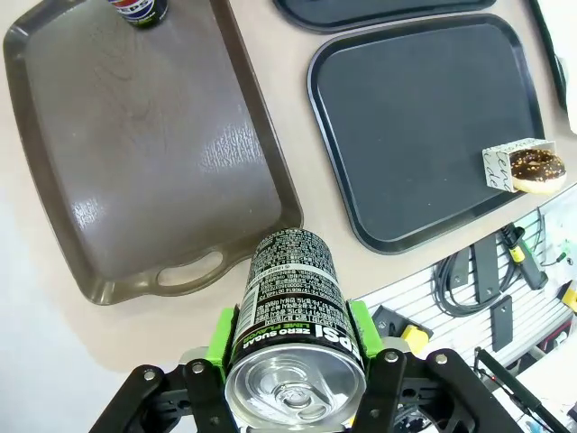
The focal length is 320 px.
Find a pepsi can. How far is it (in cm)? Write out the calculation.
Pixel: (290, 299)
Endpoints: (234, 328), (353, 328)
Apparent size = 353 - 234 = 119 px
True size ≈ 4.4 cm
Depth = focal length * true size / apparent size = 320 * 4.4 / 119 = 11.8 cm
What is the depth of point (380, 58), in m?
0.333
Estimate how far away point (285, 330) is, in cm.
10.1
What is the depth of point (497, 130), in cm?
37.9
